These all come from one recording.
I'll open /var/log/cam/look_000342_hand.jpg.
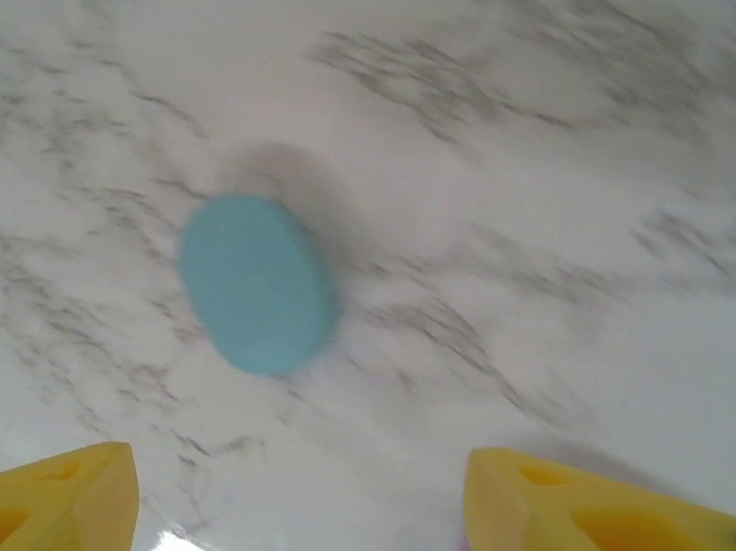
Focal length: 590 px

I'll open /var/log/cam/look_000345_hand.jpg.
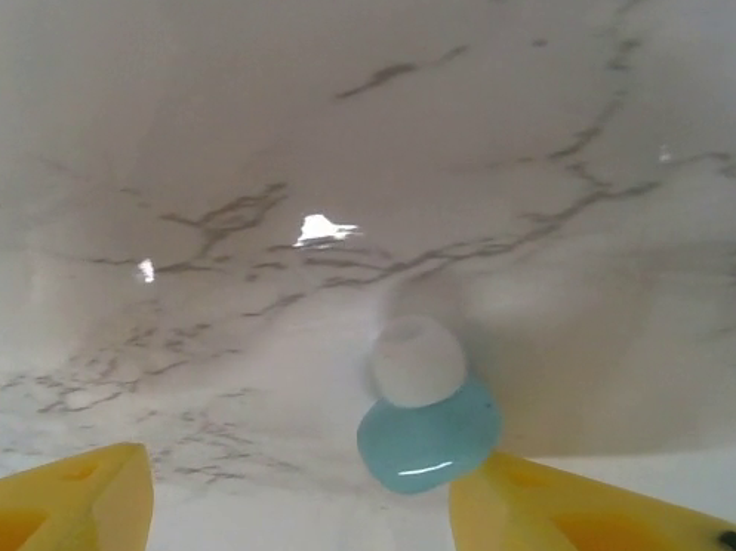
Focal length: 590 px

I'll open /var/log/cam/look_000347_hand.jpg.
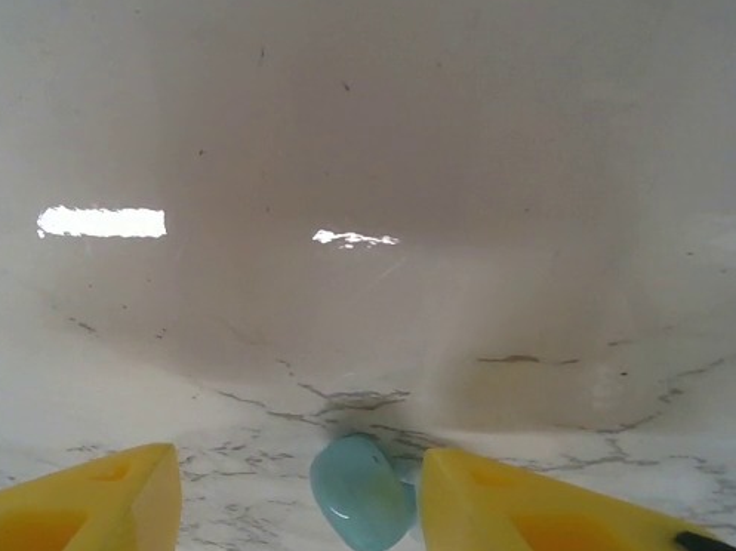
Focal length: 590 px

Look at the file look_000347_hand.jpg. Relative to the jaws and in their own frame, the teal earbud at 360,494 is 1.0 cm right, 0.8 cm down and 0.2 cm forward.
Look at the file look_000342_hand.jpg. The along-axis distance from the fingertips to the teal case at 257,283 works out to 8.7 cm.
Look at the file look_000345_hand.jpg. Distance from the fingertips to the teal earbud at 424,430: 2.2 cm.
